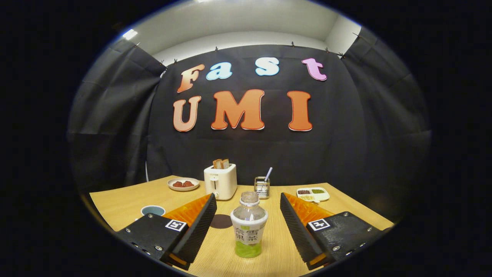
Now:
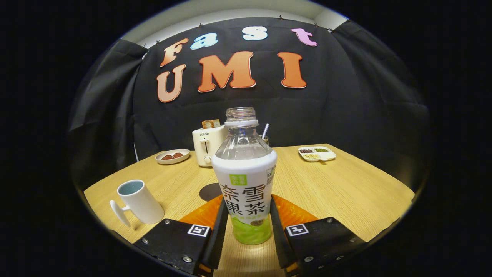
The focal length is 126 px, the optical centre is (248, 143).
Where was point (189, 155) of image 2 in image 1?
[198, 185]
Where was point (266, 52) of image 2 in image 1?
[276, 90]
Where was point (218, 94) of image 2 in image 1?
[229, 133]
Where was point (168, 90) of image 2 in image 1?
[183, 119]
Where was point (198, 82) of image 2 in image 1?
[212, 118]
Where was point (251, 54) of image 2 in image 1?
[262, 93]
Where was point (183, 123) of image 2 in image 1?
[194, 154]
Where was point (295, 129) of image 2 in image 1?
[297, 169]
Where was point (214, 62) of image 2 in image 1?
[228, 99]
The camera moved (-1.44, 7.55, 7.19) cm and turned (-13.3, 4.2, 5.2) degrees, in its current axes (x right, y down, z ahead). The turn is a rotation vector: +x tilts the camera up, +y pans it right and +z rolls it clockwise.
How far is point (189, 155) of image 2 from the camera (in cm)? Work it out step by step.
Same point in image 1: (198, 185)
Lens distortion: too large to triangulate
Depth by eye ≈ 54.1 cm
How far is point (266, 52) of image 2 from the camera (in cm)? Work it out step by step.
Same point in image 1: (276, 90)
Lens distortion: too large to triangulate
Depth by eye ≈ 50.8 cm
